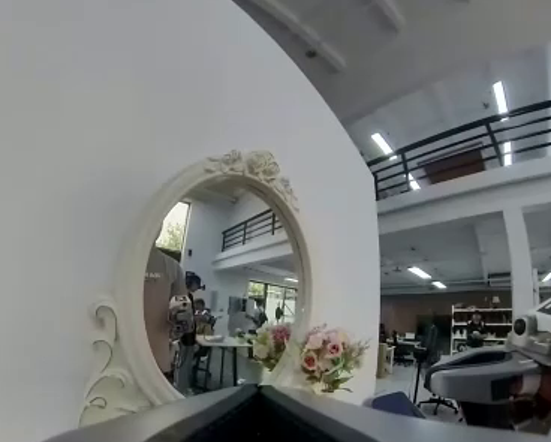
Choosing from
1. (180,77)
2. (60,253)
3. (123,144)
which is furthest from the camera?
(180,77)

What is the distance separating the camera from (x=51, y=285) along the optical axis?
268mm

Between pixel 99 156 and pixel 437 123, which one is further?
pixel 437 123

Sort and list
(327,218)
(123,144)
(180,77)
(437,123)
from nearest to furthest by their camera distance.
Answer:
(123,144) < (180,77) < (327,218) < (437,123)

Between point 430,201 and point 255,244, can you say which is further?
point 430,201

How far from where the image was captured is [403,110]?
3.825m

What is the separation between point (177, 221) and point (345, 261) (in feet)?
2.074

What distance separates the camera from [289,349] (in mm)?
564

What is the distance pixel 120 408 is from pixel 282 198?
616 mm

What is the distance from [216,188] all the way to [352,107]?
4.272 m

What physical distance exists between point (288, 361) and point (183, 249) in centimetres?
41.0

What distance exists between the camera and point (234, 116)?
2.103 feet

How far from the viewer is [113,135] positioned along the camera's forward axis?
0.415 meters

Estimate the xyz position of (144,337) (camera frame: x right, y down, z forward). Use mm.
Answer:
(-236, 200, 325)

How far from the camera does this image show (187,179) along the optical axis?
47.3cm

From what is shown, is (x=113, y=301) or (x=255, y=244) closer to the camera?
(x=113, y=301)

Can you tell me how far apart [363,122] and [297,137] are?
407.5cm

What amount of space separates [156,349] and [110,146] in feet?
1.397

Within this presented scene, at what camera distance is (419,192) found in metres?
2.703

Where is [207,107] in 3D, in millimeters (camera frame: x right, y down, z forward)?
(-173, -311, 588)

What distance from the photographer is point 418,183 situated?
305.4 cm

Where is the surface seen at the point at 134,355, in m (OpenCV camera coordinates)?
(-0.248, 0.224, 0.298)

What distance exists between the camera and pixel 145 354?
1.030ft
